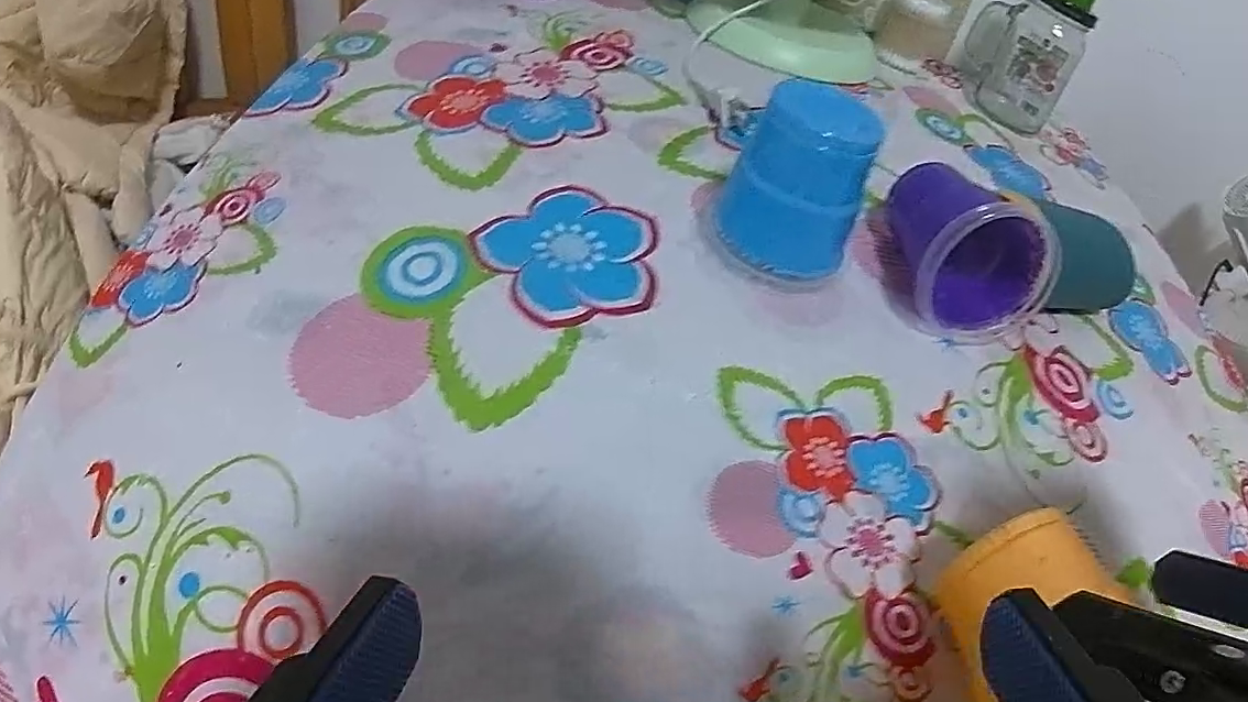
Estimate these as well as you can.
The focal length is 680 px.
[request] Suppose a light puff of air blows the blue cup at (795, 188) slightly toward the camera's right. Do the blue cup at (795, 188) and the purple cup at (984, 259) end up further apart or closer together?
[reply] closer together
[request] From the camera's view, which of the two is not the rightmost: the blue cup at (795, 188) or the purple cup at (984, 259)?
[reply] the blue cup
